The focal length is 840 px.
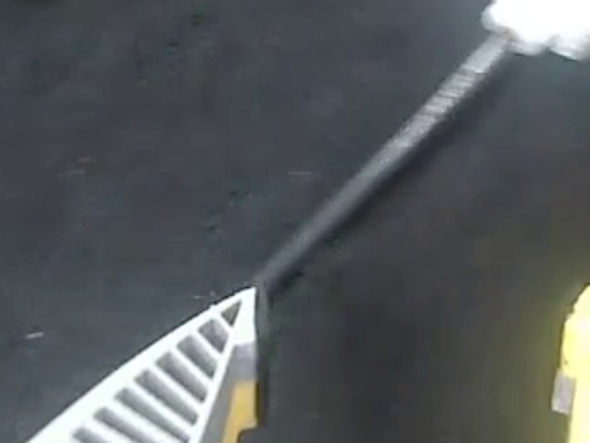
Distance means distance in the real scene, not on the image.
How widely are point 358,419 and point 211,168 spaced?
0.182 feet

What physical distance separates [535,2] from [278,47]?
2.03 inches

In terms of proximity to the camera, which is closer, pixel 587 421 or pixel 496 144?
pixel 587 421

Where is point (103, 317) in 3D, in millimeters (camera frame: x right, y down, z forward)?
(-35, 18, 159)

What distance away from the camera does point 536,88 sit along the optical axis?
172 mm

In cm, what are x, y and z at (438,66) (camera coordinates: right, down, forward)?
(2.9, -3.2, 17.1)

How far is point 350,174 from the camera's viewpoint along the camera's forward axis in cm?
16.6

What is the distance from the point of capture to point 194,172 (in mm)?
166

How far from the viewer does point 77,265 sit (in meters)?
0.161

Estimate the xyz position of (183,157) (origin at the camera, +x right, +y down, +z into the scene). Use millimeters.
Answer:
(-22, -13, 166)

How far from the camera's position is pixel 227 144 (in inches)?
6.58

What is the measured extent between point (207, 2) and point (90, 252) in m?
0.055

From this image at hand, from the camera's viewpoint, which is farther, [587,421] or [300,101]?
[300,101]

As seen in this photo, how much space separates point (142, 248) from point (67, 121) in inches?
1.15

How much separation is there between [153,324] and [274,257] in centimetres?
2.5

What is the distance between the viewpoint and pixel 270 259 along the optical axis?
0.162 meters

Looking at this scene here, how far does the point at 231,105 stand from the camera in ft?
0.554

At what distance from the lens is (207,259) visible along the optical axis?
16.2cm

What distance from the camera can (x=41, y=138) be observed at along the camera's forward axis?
166 millimetres

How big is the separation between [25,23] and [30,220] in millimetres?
40
